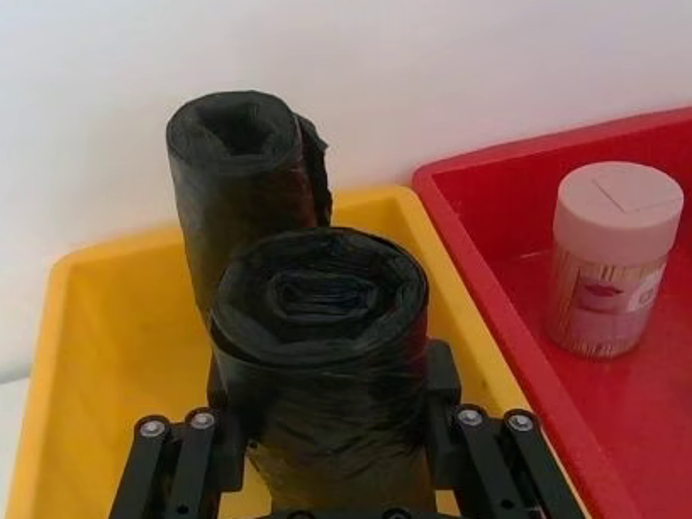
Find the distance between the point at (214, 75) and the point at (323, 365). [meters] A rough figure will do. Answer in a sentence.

The direct distance between the point at (214, 75) and the point at (323, 365) works out to 0.19 m.

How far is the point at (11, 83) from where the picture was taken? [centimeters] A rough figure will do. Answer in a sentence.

The distance between the lens and the point at (11, 83) is 27 cm.

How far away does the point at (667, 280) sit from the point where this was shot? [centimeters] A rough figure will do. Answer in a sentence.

From the lens, the point at (667, 280) is about 38 cm away.

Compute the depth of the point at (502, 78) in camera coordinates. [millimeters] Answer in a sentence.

The depth of the point at (502, 78) is 351 mm.

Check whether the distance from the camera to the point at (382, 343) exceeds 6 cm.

yes

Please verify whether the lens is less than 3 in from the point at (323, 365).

no

